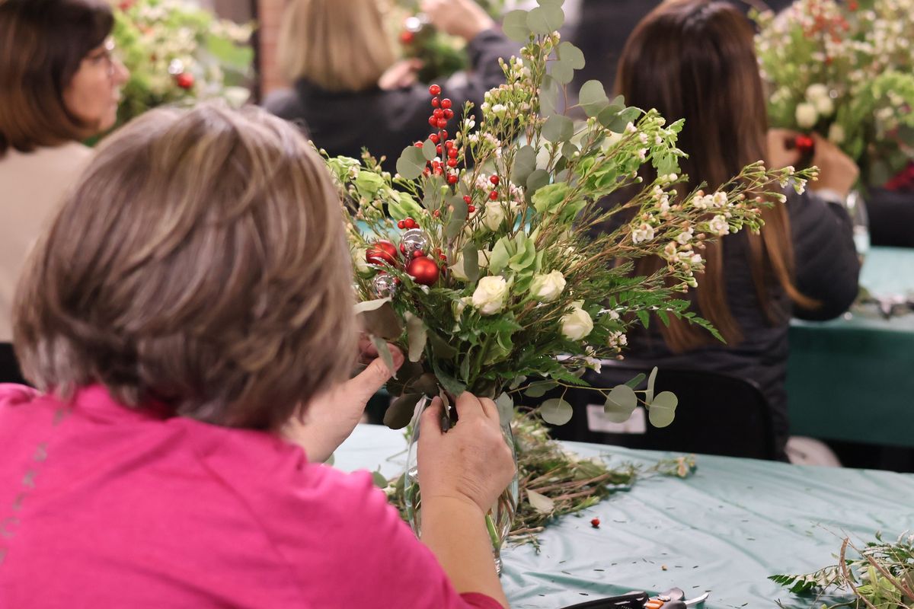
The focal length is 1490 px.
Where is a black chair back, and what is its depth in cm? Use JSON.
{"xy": [694, 422], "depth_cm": 203.8}
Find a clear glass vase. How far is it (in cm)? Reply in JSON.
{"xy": [494, 513], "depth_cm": 151.5}
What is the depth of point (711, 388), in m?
2.003
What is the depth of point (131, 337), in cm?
114.9
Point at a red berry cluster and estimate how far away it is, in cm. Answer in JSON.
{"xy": [442, 138], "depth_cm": 144.3}
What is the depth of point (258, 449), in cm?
116.6
